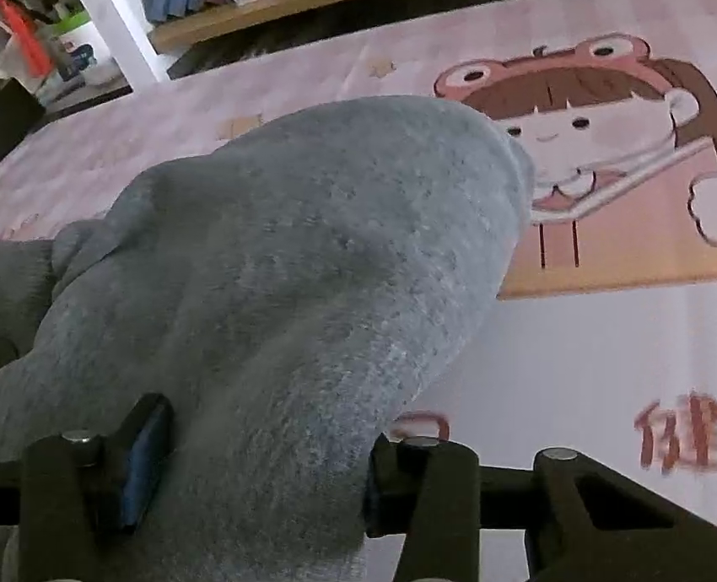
camera to the spot at (22,145) distance pls -> The distance between the lens and the spot at (22,145) is 25.8 inches.
Measure the straight-line distance from the spot at (498,546) to the spot at (711,388). -> The actual distance between the spot at (498,546) and the spot at (711,388) is close to 3.2 inches.
Calculate the distance from the spot at (22,145) to the spot at (708,510). -> From the spot at (22,145) to the spot at (708,510) it is 29.3 inches.
Are the camera and the spot at (295,423) separated by more than 2.1 inches? Reply YES or NO. -> YES
Are the camera and the spot at (550,472) separated by more than 1 inch? Reply YES or NO. -> YES
